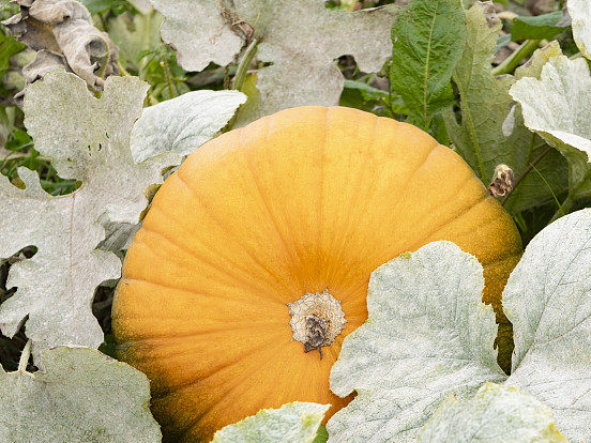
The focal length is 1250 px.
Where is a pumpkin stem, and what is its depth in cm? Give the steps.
Pixel: (316, 320)
Edge pixels: (311, 351), (320, 292)
Apparent span = sqrt((320 - 311)^2 + (351 - 292)^2) = 60 px
True span ≈ 4.6 cm
Distance = focal length * true span / apparent span = 1250 * 4.6 / 60 = 95.8 cm
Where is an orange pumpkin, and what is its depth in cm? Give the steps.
Pixel: (284, 258)
Edge pixels: (133, 364), (448, 149)
Apparent span = sqrt((448 - 133)^2 + (364 - 149)^2) = 381 px
True span ≈ 29.7 cm
Distance = focal length * true span / apparent span = 1250 * 29.7 / 381 = 97.4 cm
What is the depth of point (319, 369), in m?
0.968
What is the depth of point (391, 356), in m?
0.930
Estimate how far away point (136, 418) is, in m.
0.949
